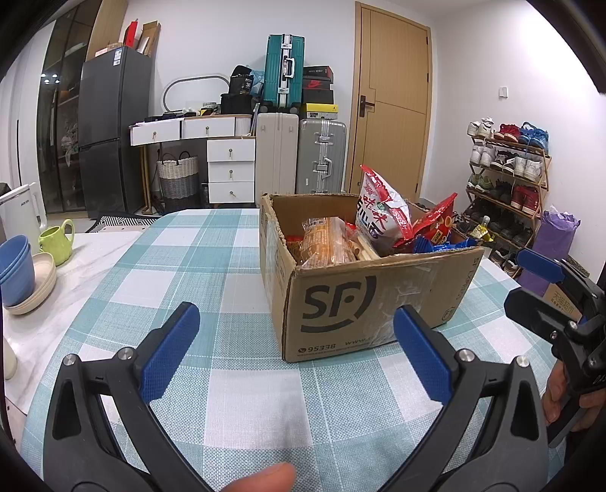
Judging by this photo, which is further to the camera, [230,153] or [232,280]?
[230,153]

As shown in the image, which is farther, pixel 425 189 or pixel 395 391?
pixel 425 189

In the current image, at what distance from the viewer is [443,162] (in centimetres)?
256.5

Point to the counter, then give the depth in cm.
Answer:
(227, 397), 17.5 cm

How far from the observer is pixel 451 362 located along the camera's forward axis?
58 mm

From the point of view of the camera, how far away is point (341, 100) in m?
2.168

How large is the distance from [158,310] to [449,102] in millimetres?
3524

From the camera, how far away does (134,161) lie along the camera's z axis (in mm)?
1804

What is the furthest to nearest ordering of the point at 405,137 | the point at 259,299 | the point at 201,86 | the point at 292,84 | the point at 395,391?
the point at 405,137, the point at 201,86, the point at 292,84, the point at 259,299, the point at 395,391

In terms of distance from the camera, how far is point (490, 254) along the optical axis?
1.097 metres

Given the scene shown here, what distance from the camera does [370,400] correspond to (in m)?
0.178

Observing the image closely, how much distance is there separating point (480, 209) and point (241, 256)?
8.119 ft

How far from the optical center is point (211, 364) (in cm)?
20.8

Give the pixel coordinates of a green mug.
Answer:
(57, 240)

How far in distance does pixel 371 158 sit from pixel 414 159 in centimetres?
72.1

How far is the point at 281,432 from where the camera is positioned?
14.9 cm

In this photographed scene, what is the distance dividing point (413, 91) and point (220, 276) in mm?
3219

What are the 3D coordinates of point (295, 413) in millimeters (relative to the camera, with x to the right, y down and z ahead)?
(0, 160, 167)

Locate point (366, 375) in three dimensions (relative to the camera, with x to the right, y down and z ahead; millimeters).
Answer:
(75, 146, 206)
